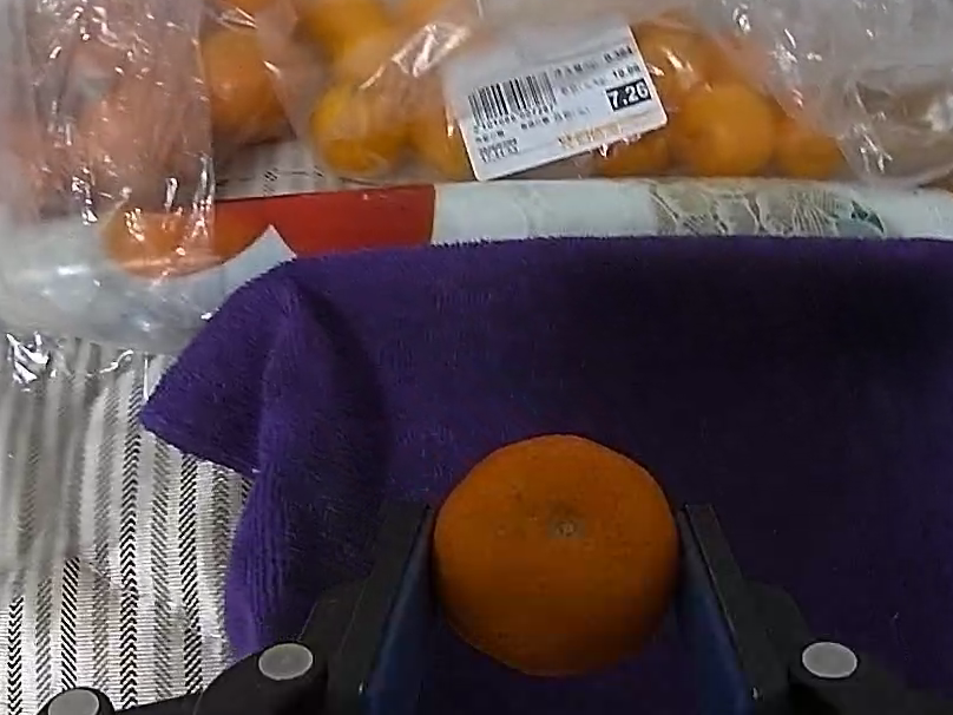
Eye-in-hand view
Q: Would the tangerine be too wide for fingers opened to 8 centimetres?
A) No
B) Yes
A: A
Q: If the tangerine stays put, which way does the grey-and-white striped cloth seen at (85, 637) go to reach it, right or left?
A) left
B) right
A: B
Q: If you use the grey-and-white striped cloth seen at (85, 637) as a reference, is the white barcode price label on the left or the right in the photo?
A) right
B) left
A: A
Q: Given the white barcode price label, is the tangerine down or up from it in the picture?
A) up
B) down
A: B
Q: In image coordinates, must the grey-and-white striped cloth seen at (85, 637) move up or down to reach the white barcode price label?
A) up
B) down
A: A
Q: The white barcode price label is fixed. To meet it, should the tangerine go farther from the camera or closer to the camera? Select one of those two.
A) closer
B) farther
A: B
